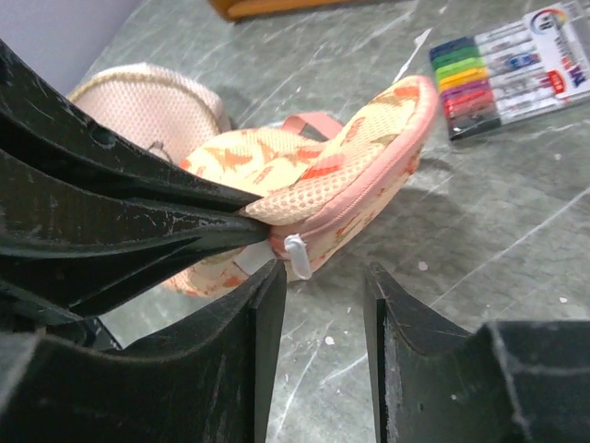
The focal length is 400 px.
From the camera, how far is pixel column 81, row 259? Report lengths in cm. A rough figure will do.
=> 13
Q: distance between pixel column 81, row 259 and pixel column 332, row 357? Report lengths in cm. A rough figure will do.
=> 22
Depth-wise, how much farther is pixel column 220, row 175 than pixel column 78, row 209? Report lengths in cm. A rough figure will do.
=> 25
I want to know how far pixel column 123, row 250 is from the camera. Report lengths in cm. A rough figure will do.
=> 12
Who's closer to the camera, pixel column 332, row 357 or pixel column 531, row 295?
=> pixel column 531, row 295
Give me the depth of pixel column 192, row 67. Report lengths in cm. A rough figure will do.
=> 54
